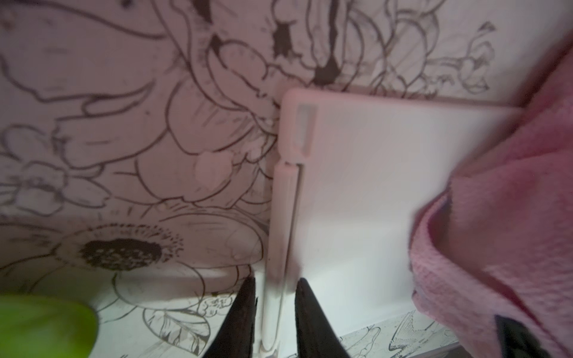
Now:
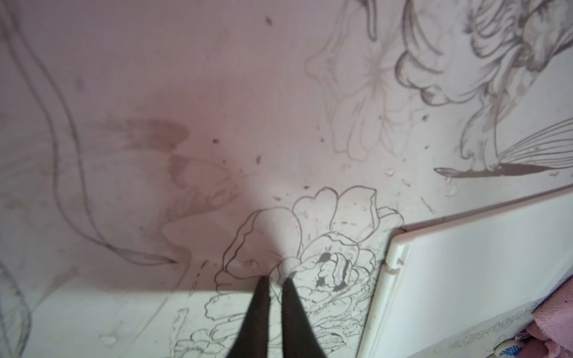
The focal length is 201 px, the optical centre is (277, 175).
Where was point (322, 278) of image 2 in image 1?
[284, 26]
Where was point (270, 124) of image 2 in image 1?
out of view
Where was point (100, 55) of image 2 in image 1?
out of view
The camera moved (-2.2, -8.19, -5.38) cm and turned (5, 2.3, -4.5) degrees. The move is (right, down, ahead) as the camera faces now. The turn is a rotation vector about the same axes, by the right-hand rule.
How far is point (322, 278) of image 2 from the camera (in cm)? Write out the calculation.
Same point in image 1: (284, 26)
Lens distortion: small, but non-square pixels can throw off triangulation
Depth ≈ 10.7 cm
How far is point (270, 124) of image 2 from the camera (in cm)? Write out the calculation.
Same point in image 1: out of view, so can't triangulate
Depth ≈ 6.4 cm
